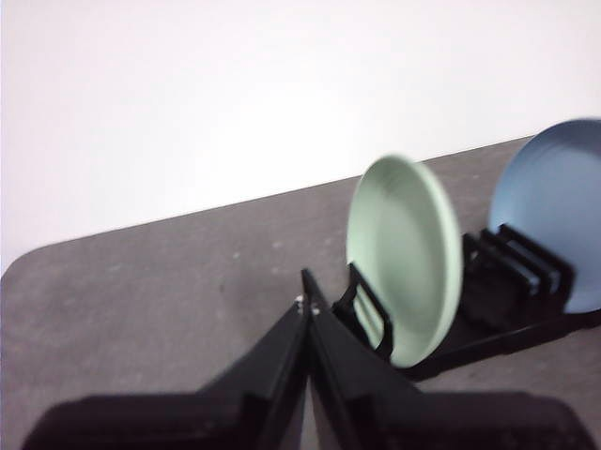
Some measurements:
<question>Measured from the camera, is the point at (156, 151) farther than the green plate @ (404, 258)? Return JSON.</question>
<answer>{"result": true}</answer>
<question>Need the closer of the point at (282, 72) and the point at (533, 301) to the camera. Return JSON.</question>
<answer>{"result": "point at (533, 301)"}</answer>
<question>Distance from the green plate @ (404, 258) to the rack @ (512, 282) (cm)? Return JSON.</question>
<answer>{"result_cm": 10.8}</answer>
